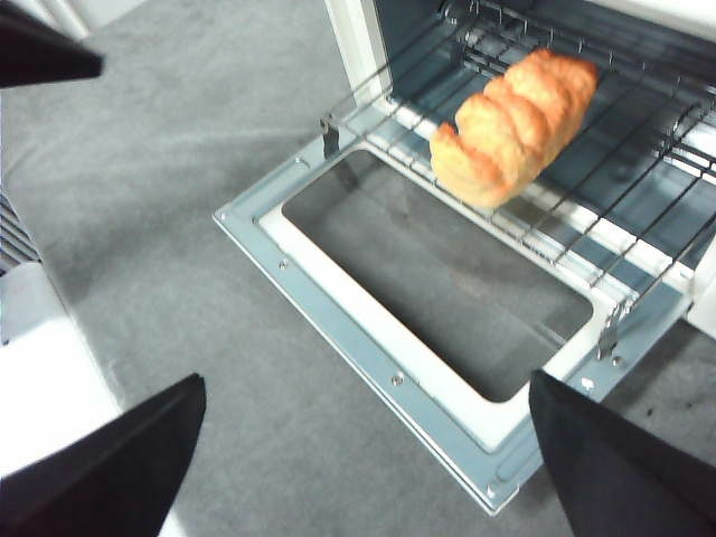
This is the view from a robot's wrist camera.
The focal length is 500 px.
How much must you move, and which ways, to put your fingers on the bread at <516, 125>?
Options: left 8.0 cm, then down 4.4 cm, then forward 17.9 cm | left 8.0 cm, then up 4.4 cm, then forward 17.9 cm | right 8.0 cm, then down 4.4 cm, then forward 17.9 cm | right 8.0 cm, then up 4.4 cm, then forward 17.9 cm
right 8.0 cm, then up 4.4 cm, then forward 17.9 cm
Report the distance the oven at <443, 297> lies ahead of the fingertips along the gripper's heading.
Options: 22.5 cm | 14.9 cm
22.5 cm
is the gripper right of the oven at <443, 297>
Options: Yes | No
No
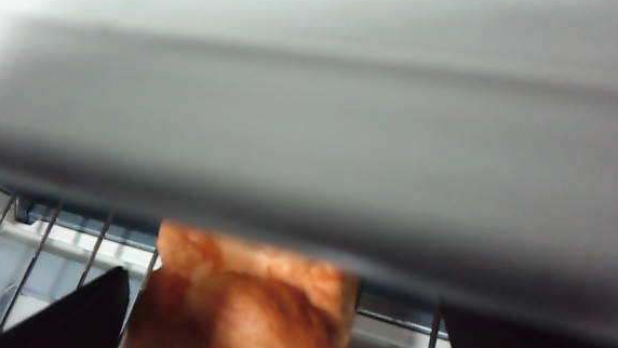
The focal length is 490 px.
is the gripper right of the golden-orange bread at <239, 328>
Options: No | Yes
Yes
